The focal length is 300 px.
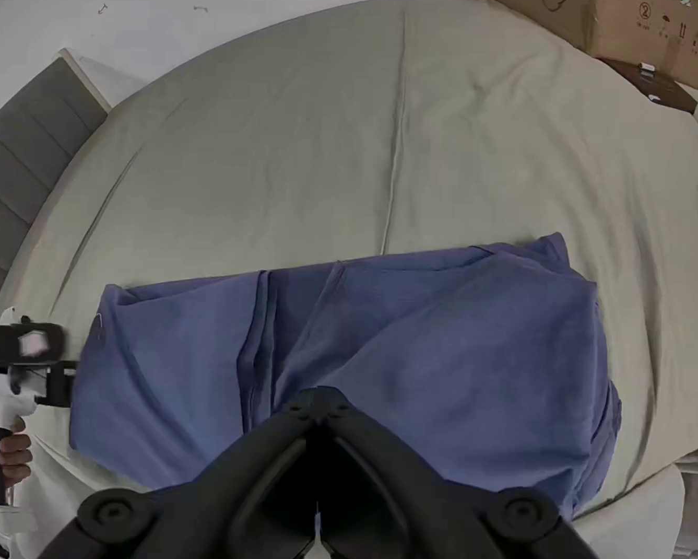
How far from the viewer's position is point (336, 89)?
365 mm

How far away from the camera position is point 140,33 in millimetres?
626

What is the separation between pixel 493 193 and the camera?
233 mm

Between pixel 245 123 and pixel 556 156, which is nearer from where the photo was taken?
pixel 556 156

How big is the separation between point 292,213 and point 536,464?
270mm

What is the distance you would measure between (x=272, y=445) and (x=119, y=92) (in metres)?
1.422

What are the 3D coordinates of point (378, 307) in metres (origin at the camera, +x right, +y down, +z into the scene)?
(0.019, 0.018, 0.192)

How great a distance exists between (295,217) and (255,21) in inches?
37.28

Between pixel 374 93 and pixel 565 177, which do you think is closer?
pixel 565 177

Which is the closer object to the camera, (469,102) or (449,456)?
(449,456)

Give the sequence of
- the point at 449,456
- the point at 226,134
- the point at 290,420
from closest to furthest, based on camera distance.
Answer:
1. the point at 290,420
2. the point at 449,456
3. the point at 226,134

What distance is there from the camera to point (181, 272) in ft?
0.869

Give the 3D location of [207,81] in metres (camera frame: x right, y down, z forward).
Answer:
(-0.321, -0.468, 0.541)

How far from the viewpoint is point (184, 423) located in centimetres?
17.0

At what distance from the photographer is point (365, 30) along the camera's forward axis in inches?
19.24

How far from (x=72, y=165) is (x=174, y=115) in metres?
0.535

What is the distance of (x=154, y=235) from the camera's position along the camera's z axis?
304 mm

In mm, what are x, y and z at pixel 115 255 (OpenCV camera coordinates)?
(-307, -29, 309)

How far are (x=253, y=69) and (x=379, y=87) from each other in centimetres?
33.2

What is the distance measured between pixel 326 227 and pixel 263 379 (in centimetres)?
13.5

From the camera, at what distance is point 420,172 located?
0.259 m

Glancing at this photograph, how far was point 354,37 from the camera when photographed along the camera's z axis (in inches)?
18.54

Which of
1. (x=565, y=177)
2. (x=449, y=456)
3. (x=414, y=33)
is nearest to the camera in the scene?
(x=449, y=456)
